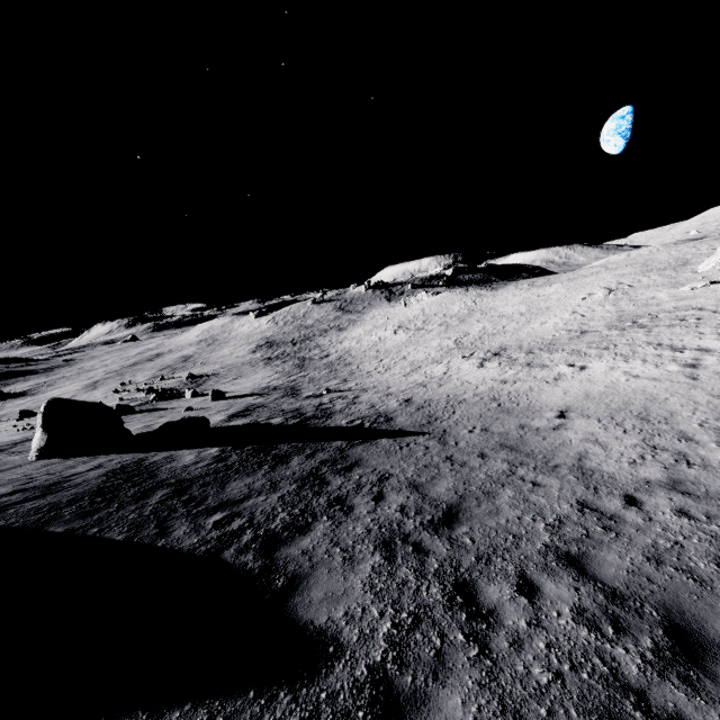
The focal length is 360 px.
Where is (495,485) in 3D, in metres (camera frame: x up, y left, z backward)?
(-3.34, -3.61, -9.59)

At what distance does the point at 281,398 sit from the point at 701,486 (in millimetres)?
23905

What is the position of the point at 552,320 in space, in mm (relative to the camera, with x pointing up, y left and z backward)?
(4132, -19964, -37250)

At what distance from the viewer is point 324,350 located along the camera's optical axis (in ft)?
203

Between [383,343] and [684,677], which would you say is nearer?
[684,677]

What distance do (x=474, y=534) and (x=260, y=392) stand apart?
3079 cm

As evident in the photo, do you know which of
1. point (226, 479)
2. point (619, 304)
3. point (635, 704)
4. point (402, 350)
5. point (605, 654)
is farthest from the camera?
point (402, 350)

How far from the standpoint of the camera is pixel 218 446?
14.9 meters

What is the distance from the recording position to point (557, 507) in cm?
825

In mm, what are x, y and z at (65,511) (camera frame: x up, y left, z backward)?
(-3970, 7719, -9445)

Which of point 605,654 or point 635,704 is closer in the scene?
point 635,704

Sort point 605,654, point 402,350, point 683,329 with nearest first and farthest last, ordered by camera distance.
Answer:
point 605,654 → point 683,329 → point 402,350

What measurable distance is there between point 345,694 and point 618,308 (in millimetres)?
38017

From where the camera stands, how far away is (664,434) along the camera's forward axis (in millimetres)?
11062

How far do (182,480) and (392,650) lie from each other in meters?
8.74

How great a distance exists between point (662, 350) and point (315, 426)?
18760 mm

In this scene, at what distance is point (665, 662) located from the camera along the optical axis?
4527 millimetres

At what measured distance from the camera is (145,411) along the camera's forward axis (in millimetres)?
33688

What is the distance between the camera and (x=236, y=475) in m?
11.5

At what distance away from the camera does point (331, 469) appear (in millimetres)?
11453

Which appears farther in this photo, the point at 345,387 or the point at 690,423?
the point at 345,387

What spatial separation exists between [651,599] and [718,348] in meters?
17.6

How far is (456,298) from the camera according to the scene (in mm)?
66750
